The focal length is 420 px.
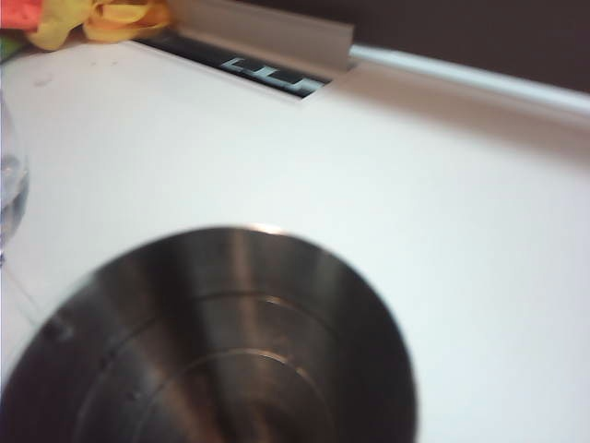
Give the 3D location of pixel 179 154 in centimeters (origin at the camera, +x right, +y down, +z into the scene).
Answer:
(-12.1, -6.6, 42.1)

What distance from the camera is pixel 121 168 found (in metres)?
0.406

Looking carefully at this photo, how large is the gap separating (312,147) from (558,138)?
0.240 meters

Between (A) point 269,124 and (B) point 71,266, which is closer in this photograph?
(B) point 71,266

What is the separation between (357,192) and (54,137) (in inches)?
13.22

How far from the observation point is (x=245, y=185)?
37.6 centimetres

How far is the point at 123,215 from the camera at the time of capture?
0.351 metres

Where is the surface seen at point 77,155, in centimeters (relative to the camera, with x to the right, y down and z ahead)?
(-22.5, -6.5, 42.7)

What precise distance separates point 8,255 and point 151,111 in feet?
0.780

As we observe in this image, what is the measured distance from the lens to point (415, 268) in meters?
0.293

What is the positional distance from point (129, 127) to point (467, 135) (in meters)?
0.361

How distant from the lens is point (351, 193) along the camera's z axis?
0.361 metres

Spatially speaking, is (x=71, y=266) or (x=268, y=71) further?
(x=268, y=71)

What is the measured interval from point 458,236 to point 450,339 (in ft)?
0.303

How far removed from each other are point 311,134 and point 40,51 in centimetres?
51.7

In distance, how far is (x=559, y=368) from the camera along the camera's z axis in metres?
0.231

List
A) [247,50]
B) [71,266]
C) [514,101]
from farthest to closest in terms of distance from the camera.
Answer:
[247,50] > [514,101] > [71,266]

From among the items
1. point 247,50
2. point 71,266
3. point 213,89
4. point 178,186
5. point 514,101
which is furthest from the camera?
point 247,50

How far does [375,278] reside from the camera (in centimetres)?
28.7

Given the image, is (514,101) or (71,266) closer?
(71,266)

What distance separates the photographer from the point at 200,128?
0.459 meters

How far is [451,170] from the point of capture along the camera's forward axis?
38.0cm

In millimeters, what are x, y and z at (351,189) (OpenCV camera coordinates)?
(45, -27, 365)
